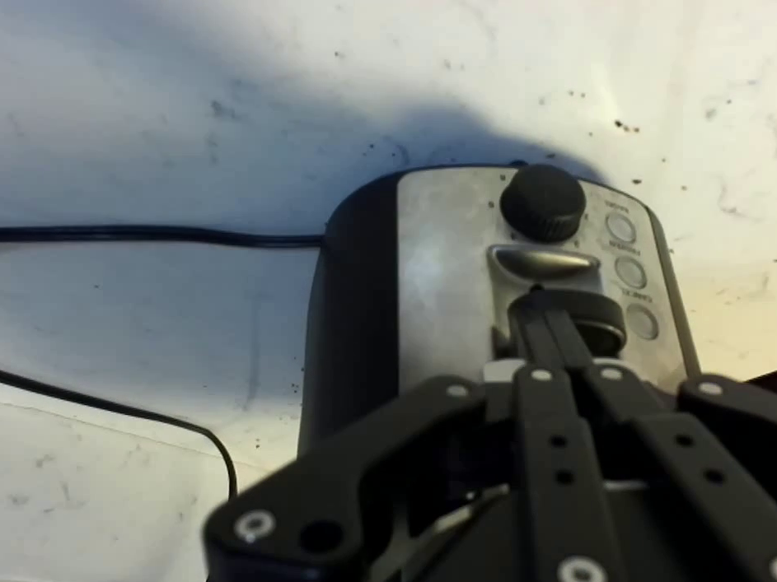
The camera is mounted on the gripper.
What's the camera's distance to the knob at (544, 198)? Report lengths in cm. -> It's roughly 20 cm from the lens.
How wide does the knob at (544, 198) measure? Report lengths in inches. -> Around 1 in across.
